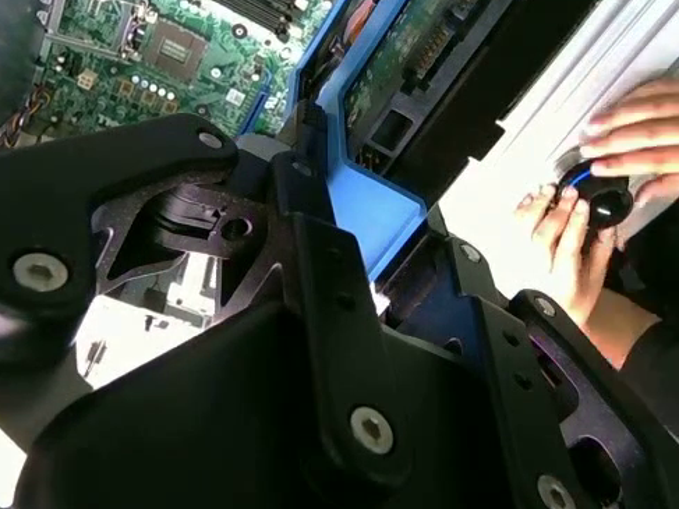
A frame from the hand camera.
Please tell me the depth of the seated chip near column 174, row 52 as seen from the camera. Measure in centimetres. around 42.7 centimetres
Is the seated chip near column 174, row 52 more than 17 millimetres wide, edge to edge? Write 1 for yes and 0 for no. 1
